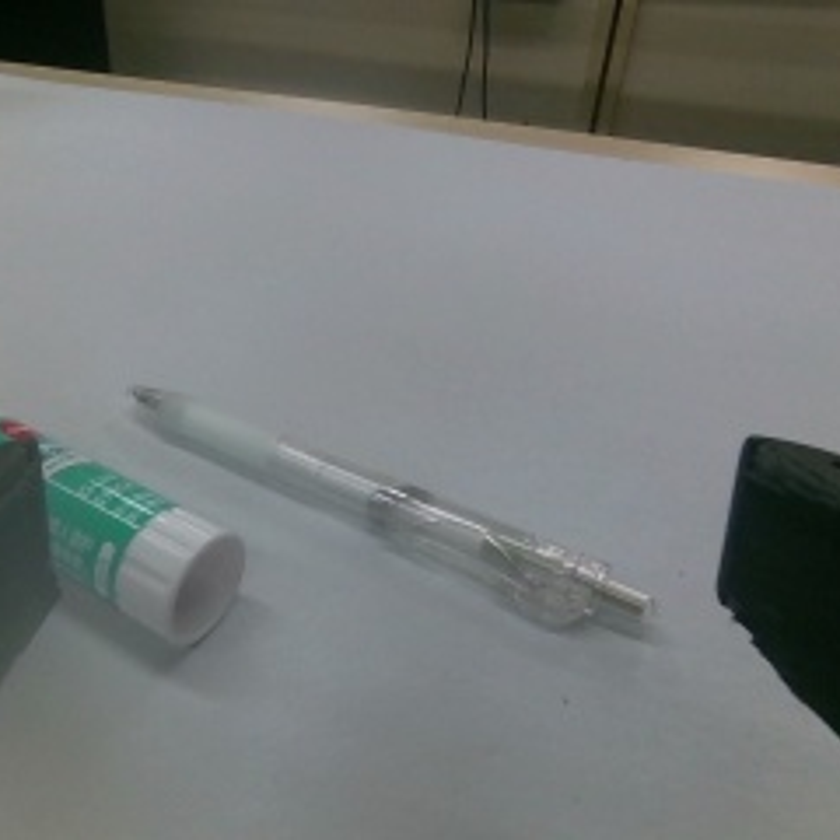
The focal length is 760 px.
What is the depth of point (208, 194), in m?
0.355
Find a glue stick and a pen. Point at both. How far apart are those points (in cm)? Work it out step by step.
Glue stick: pixel (141, 551), depth: about 14.9 cm
Pen: pixel (547, 579), depth: about 16.4 cm
Gap across the image: about 8.5 cm
Depth gap = 16.4 - 14.9 = 1.5 cm
Total distance = sqrt(gap across the image^2 + depth gap^2) = sqrt(8.5^2 + 1.5^2) = 8.6 cm
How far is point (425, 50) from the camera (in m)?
1.443
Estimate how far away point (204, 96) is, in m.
0.564
